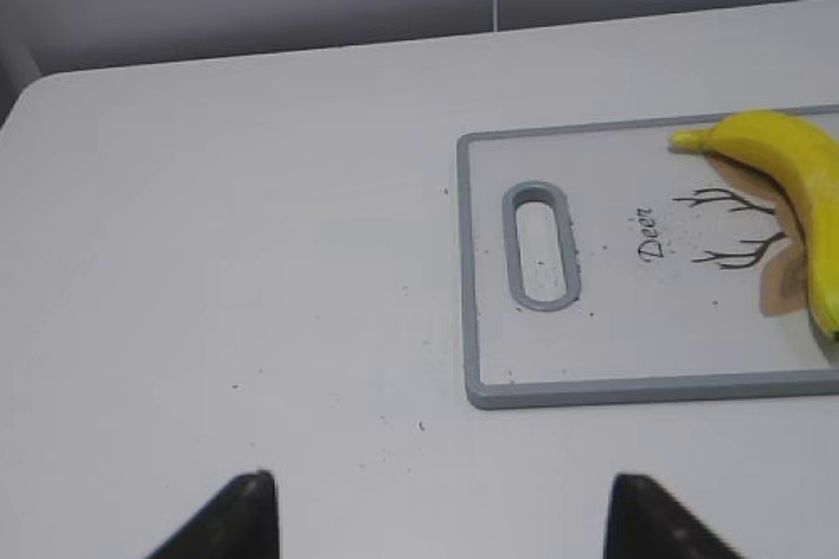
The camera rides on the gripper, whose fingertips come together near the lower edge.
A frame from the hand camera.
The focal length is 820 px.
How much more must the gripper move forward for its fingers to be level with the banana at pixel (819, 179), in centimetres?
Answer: 36.2 cm
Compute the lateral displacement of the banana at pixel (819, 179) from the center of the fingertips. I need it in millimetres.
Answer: 215 mm right
